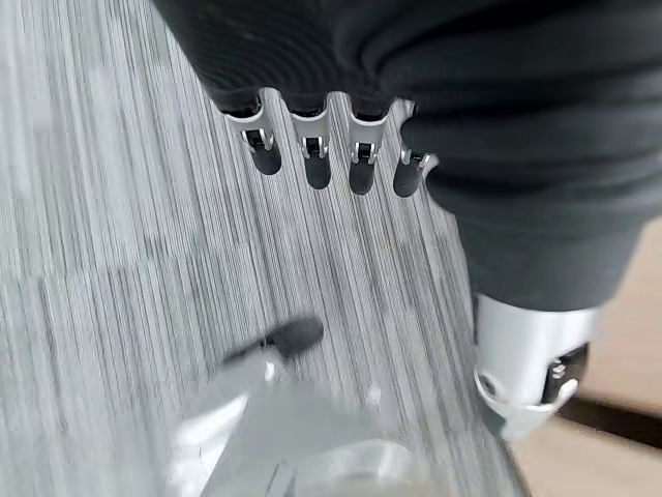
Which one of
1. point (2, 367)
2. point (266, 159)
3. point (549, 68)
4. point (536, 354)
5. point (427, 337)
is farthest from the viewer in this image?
point (427, 337)

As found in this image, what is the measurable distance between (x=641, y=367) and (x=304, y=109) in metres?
0.543

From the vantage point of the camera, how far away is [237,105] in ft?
0.363

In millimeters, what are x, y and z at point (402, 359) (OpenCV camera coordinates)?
(123, 179, 618)

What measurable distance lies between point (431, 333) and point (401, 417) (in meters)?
0.167

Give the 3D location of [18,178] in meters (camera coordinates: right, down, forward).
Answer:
(-0.486, -0.133, 0.488)

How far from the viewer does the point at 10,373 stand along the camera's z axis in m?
0.454

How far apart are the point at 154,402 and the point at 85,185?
1.166 ft

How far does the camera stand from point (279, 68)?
0.069m

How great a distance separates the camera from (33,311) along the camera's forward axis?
1.547 feet

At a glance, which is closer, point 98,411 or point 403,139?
point 403,139

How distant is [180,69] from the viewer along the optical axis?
22.43 inches

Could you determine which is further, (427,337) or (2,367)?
(427,337)

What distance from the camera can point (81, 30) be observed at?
0.537m

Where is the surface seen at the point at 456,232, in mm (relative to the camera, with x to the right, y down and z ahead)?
(251, -72, 685)

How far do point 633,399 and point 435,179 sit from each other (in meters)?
0.570

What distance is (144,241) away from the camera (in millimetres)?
523

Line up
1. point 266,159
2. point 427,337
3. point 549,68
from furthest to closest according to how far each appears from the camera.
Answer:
point 427,337 > point 266,159 > point 549,68

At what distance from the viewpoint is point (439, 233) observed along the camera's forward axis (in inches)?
26.57

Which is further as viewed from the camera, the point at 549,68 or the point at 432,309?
the point at 432,309

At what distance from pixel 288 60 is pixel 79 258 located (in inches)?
22.77

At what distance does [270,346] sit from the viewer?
0.554 m

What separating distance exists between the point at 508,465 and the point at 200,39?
81.6 cm
